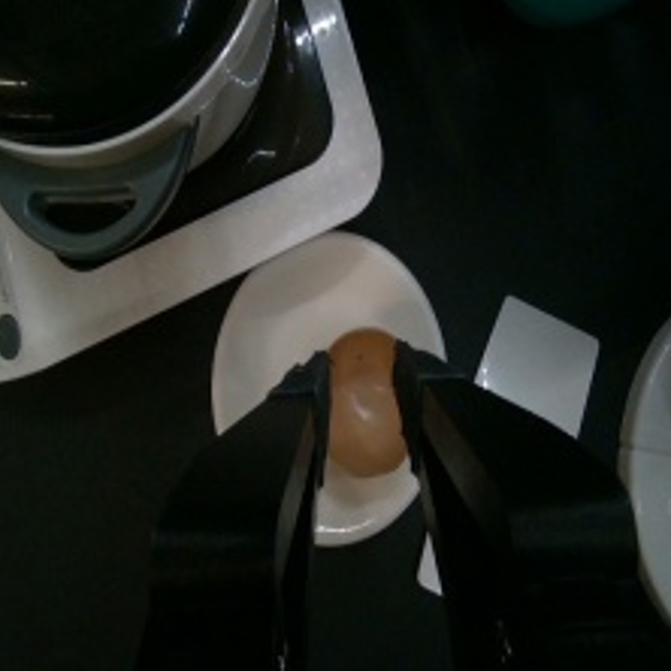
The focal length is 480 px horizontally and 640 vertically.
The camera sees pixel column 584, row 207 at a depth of 0.22 m.
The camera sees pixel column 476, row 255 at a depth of 0.22 m.
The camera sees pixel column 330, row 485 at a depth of 0.20 m.
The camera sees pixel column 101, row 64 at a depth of 0.12 m.
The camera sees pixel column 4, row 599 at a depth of 0.21 m.
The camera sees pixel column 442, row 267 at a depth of 0.22 m.
